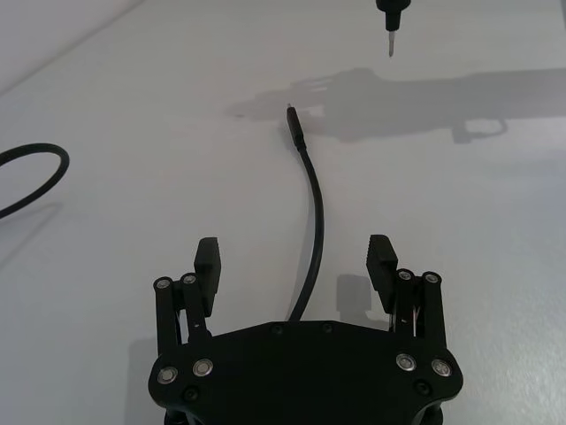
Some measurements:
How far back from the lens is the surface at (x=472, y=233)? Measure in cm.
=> 21.4
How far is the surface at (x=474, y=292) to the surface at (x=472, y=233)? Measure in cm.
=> 4.1
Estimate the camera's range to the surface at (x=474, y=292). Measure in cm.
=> 19.0
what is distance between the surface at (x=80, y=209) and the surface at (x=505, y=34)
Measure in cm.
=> 45.3
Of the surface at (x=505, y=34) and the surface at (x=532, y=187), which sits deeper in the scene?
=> surface at (x=505, y=34)
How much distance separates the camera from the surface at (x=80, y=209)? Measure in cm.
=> 28.0
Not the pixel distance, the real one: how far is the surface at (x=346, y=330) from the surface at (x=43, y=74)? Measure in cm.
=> 51.3
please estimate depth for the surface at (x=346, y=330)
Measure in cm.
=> 11.5
